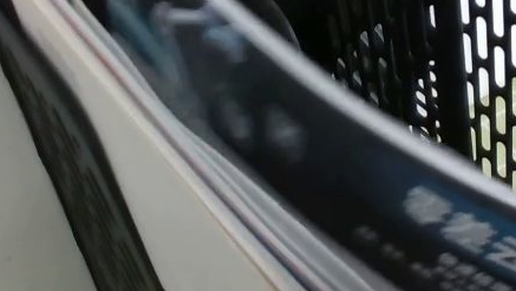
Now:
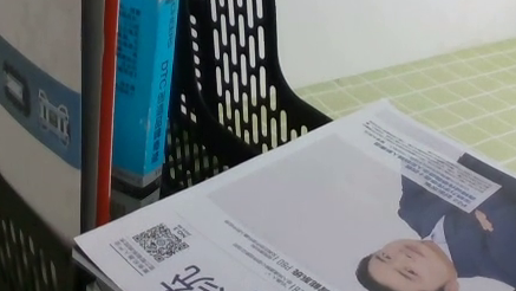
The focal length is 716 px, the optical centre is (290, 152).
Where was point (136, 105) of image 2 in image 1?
out of view
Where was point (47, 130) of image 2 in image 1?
out of view
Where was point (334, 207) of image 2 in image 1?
out of view
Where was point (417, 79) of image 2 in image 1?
out of view
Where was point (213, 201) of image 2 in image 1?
out of view
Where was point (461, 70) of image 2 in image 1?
out of view
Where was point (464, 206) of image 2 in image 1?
out of view
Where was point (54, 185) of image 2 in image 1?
out of view
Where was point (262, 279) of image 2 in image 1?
out of view
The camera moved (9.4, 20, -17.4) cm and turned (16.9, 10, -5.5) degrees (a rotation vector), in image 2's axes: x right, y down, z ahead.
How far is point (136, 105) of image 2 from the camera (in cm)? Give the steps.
Same point in image 1: out of view, so can't triangulate
Depth ≈ 38.1 cm
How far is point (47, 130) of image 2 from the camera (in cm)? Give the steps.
Same point in image 1: out of view, so can't triangulate
Depth ≈ 36.6 cm
